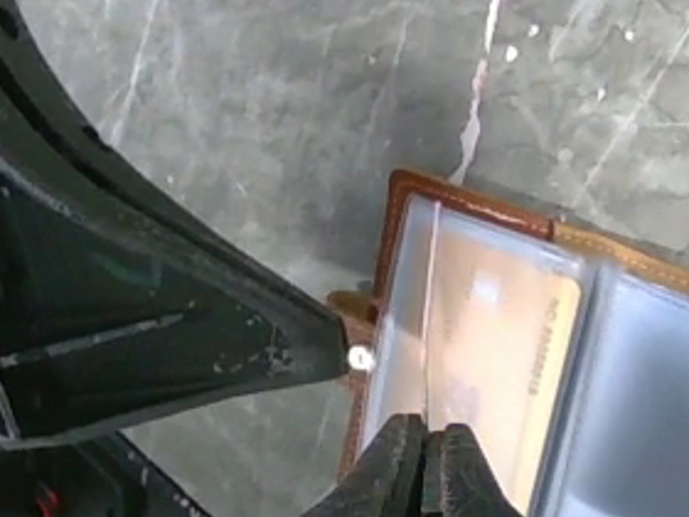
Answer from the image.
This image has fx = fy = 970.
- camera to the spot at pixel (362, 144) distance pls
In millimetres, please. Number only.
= 294
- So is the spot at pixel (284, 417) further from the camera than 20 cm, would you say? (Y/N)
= Y.
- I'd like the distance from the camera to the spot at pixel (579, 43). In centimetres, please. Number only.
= 23.0
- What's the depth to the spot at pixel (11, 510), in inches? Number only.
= 17.9
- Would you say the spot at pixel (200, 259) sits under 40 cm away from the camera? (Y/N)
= Y.
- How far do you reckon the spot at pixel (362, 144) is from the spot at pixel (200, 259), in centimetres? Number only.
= 8.0
